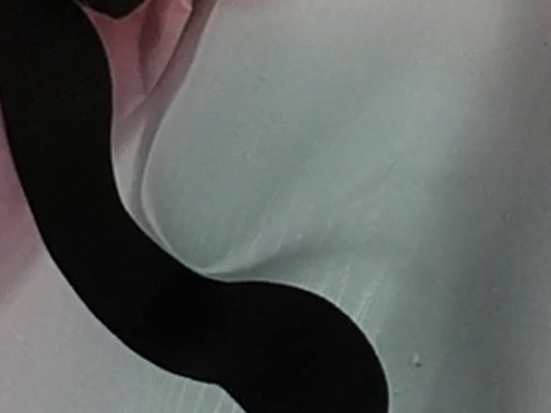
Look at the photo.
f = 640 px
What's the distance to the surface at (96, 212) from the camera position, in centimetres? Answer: 14.6 cm.
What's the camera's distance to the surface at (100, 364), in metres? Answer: 0.171 m.
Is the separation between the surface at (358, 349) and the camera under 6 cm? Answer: No.
